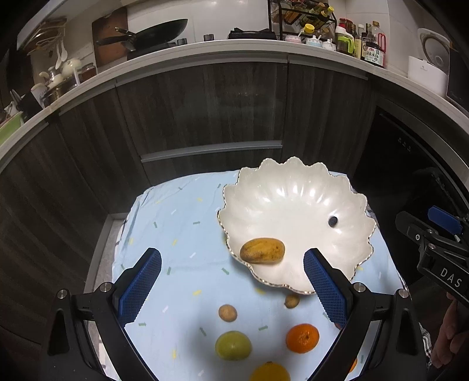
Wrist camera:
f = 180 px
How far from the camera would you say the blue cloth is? Estimated at 35.8 cm.
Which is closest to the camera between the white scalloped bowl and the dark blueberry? The nearer one is the dark blueberry.
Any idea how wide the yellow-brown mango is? Probably around 4.2 cm.
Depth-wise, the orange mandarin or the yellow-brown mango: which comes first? The orange mandarin is nearer the lens.
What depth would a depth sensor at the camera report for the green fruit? Its depth is about 16.9 cm.
